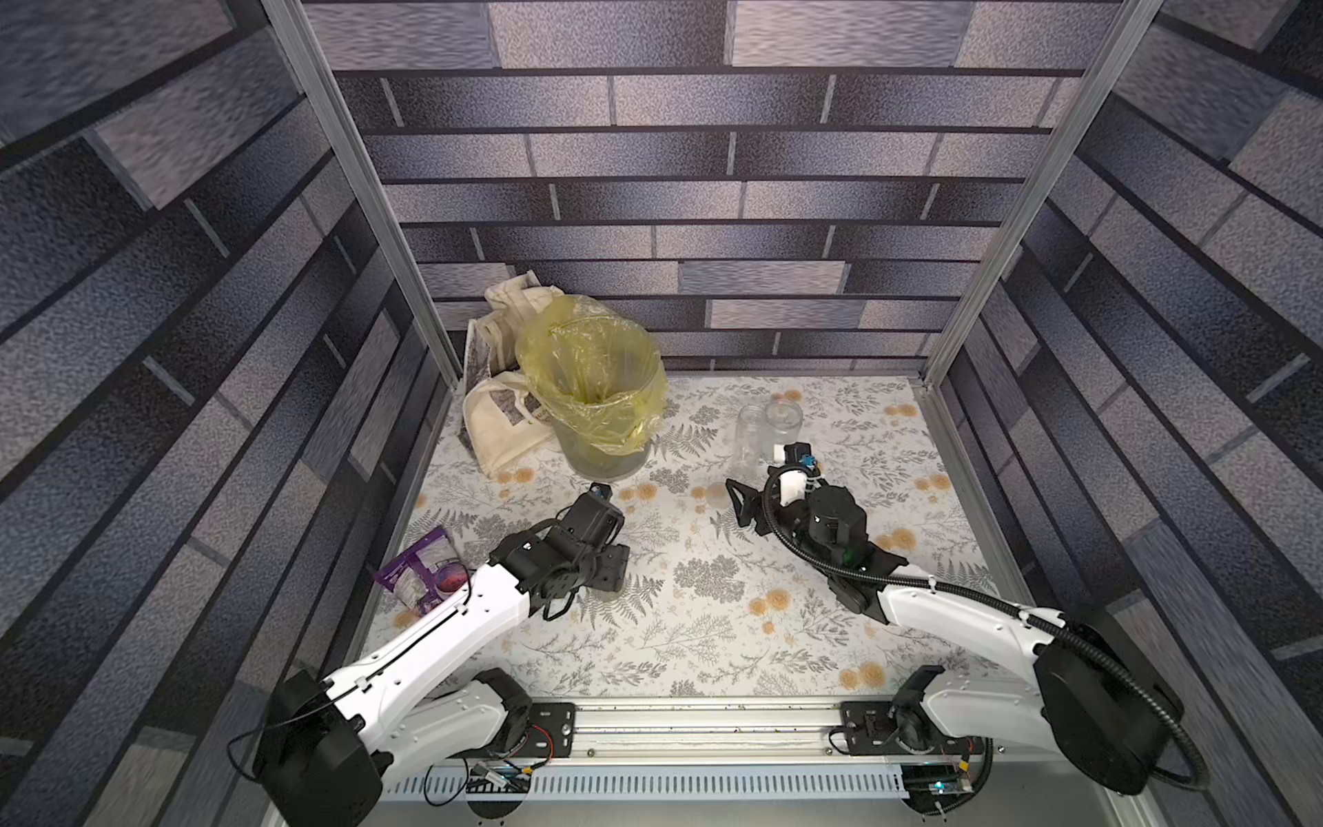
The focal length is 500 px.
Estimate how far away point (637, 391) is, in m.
0.841
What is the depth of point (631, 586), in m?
0.901
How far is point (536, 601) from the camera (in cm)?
54.0
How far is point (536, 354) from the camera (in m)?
0.838
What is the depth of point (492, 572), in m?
0.536
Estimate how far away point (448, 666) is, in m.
0.471
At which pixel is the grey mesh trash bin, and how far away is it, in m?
(585, 459), 1.031 m
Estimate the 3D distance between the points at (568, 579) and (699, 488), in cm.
47.5
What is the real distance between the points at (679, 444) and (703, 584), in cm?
31.9
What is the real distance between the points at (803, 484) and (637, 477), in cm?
42.0
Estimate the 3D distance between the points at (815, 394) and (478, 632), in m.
0.930
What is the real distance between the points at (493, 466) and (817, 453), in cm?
69.6
